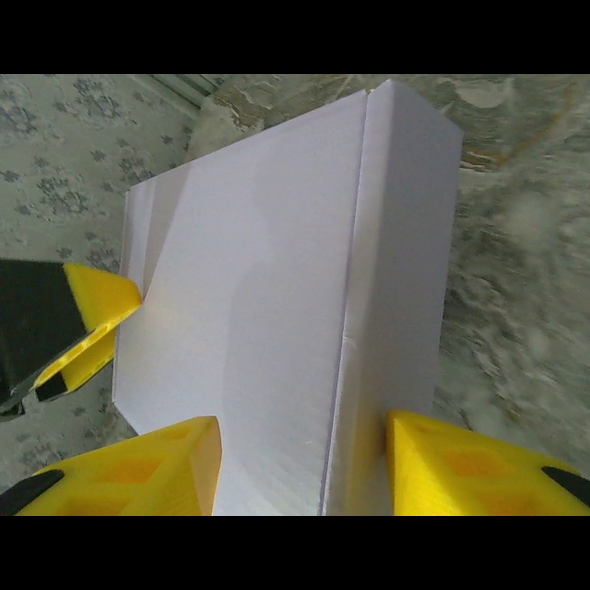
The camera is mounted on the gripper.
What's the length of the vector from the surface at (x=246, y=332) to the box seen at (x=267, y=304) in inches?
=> 0.6 inches
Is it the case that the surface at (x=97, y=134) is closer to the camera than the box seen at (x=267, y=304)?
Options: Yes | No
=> No
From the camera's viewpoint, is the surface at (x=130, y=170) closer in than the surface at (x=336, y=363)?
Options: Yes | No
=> No
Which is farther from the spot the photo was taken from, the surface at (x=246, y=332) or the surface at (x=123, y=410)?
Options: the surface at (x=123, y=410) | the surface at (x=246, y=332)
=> the surface at (x=123, y=410)
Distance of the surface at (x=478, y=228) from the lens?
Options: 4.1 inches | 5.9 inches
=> 5.9 inches
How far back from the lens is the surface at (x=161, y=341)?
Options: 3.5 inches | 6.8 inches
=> 6.8 inches
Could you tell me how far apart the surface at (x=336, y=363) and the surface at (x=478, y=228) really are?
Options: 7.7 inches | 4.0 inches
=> 4.0 inches
